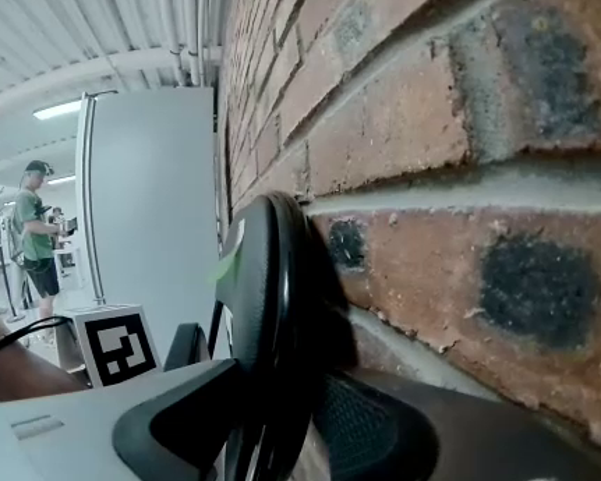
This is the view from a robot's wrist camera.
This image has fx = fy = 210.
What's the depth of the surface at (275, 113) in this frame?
Approximately 21.6 centimeters.
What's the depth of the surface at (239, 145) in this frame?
Approximately 51.9 centimeters.
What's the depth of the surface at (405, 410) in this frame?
Approximately 5.1 centimeters.
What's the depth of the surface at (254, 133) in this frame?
Approximately 32.3 centimeters.
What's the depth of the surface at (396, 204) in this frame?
Approximately 8.1 centimeters.
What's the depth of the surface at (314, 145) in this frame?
Approximately 14.2 centimeters.
